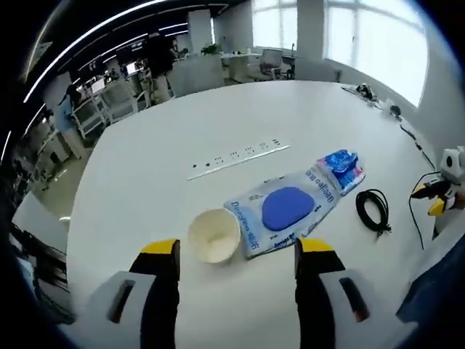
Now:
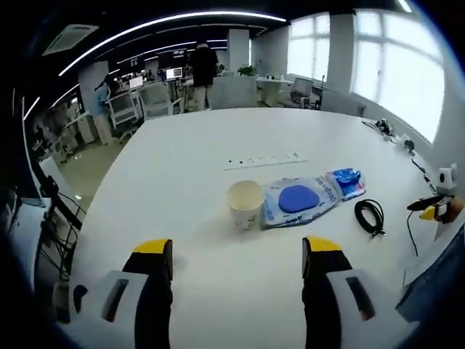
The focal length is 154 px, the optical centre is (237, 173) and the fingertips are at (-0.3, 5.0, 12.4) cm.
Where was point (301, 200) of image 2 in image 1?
[292, 208]
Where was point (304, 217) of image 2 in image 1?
[298, 233]
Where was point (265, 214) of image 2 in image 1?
[247, 242]
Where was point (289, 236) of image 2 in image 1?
[280, 261]
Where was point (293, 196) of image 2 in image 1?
[280, 206]
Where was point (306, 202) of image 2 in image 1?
[297, 210]
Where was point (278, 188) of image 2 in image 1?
[260, 197]
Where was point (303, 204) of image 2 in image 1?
[294, 214]
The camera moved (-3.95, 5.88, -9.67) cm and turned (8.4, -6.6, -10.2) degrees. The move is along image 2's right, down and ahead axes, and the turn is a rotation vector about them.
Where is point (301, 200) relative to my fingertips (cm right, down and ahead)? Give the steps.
Match in image 1: (292, 208)
Lens distortion: small
Corrected for the turn = (292, 208) rotated by (-8.4, 6.6, 10.2) degrees = (306, 247)
Shift in y = 247 - 200 = 47 px
Pixels from centre = 247 - 173 = 74 px
Depth = (focal length * move down - pixels from centre * move ahead) / shift = (154 * 5.88 - 74 * (-9.67)) / 47 = (905.52 - (-715.58)) / 47 = 1621.1 / 47 = 34.5 cm
Right of the camera ≈ 15.6 cm
Down from the camera ≈ 6.5 cm
From the fingertips = (right, down, depth) - fingertips = (15.6, 6.5, 34.5) - (-0.3, 5.0, 12.4) = (15.9, 1.5, 22.1) cm
Is that point where the fingertips would close? no
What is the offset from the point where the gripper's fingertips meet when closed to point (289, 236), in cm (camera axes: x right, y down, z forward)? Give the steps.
Match in image 1: (280, 261)
Lens distortion: too large to triangulate
Estimated depth ≈ 27.9 cm
Right of the camera ≈ 10.5 cm
Down from the camera ≈ 12.8 cm
From the fingertips = (right, down, depth) - fingertips = (10.5, 12.8, 27.9) - (-0.3, 5.0, 12.4) = (10.8, 7.8, 15.5) cm
Is that point where the fingertips would close? no
